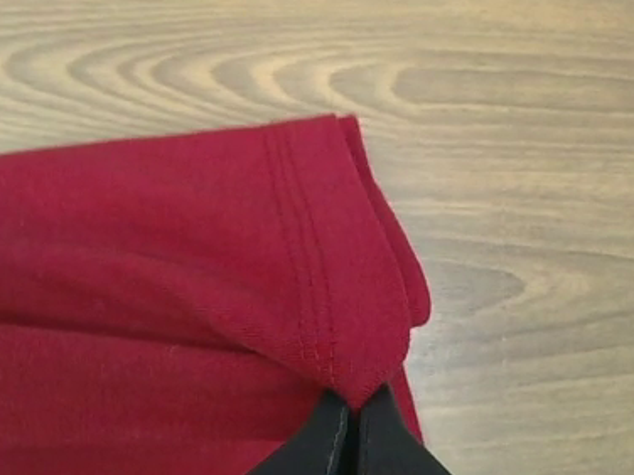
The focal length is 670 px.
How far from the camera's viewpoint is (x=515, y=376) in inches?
9.73

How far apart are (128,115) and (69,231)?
0.050 meters

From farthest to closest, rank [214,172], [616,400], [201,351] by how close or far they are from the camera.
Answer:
1. [616,400]
2. [214,172]
3. [201,351]

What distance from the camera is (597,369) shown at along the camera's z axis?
9.91 inches

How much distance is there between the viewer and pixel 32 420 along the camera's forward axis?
201 mm

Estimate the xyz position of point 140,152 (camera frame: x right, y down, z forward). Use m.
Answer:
(-0.057, -0.027, 0.230)

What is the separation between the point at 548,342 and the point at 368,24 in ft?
0.459

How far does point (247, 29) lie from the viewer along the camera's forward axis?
0.251 metres

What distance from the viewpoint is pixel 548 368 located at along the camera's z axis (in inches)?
9.82

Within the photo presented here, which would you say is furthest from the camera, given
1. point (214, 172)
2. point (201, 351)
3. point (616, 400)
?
point (616, 400)

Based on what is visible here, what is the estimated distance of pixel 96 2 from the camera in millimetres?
246

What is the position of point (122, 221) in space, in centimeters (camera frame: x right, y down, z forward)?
(-6.0, -0.4, 21.5)

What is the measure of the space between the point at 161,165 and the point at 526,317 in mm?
144

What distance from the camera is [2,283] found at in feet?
0.679

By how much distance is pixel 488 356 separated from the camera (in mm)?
247

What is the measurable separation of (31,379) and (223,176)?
3.35 inches

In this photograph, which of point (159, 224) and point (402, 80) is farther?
point (402, 80)

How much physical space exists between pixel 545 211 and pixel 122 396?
0.554 feet

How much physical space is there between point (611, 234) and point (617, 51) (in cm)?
7.6

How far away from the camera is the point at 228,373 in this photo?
0.660 ft

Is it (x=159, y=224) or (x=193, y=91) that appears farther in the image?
(x=193, y=91)

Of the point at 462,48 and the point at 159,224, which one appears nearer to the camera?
the point at 159,224

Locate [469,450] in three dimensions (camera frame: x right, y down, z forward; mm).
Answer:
(57, 80, 240)
